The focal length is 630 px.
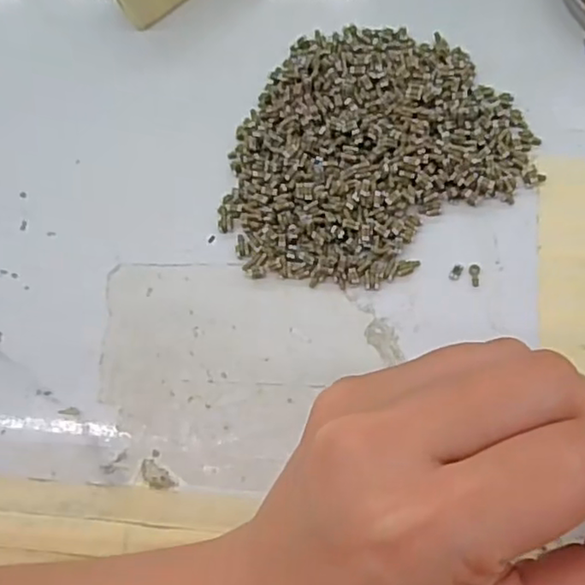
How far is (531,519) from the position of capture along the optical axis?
11.0cm

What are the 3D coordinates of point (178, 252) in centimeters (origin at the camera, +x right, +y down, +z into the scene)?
(-4.3, -1.4, 25.6)

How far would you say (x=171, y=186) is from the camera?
26.5cm

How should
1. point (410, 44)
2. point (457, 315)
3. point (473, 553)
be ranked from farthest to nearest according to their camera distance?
point (410, 44) → point (457, 315) → point (473, 553)

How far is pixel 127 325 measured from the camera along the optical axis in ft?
0.826

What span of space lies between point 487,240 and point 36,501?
0.193 metres

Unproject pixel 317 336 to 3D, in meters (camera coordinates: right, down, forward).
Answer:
(0.010, 0.018, 0.236)

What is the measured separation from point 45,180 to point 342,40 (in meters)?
0.131

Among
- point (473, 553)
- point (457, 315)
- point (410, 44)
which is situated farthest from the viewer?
point (410, 44)

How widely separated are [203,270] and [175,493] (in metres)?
0.085

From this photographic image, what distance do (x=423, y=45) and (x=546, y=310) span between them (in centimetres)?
11.3

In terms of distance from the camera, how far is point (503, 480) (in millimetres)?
112

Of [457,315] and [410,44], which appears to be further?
[410,44]

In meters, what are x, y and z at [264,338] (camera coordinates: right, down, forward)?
(-0.009, 0.019, 0.240)

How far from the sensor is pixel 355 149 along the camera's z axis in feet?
0.800

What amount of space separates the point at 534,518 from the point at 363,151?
0.162 meters

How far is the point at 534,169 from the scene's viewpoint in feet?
0.766

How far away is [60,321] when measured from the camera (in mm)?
258

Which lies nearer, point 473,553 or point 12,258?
point 473,553

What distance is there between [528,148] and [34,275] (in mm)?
198

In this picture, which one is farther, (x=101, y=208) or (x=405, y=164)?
(x=101, y=208)

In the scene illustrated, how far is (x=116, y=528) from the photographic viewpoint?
0.227 metres

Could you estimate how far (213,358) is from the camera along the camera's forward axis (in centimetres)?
24.1
